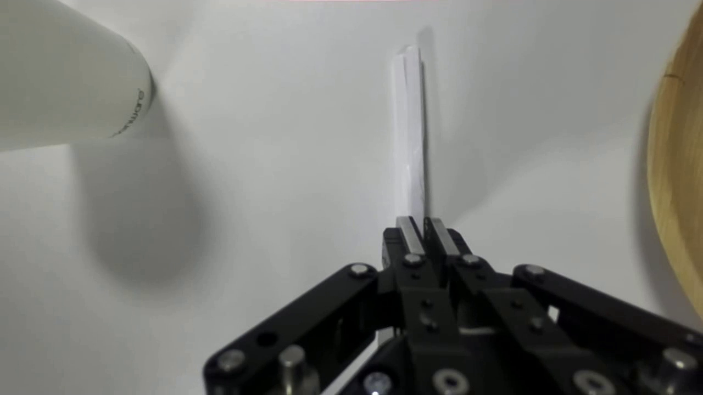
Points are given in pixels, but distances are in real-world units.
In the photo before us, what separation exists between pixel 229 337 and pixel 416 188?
4.99 inches

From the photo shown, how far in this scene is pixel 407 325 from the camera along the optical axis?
0.283ft

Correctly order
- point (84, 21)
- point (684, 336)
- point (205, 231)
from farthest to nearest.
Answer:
point (205, 231), point (84, 21), point (684, 336)

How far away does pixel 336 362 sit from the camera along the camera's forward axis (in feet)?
0.342

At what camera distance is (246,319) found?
200 mm

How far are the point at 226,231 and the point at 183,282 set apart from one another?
0.038 metres

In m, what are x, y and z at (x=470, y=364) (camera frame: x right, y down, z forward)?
(0.024, 0.033, 0.074)

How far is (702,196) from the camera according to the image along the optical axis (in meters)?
0.156

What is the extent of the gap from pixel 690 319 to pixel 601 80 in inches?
4.49

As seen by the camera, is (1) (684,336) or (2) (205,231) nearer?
(1) (684,336)

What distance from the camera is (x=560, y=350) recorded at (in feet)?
0.257

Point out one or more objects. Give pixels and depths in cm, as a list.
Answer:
- white table [274,125]: 18.3 cm
- wooden plate [667,186]: 14.1 cm
- white spoon [411,131]: 17.4 cm
- pale cup [71,77]: 13.7 cm

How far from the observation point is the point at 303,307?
100 millimetres

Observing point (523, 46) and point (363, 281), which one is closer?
point (363, 281)

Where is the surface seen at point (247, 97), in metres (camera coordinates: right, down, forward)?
(-0.048, -0.048, 0.183)

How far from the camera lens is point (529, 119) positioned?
0.545 ft

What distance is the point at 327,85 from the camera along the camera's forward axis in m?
0.177

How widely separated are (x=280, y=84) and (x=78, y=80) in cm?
8.0
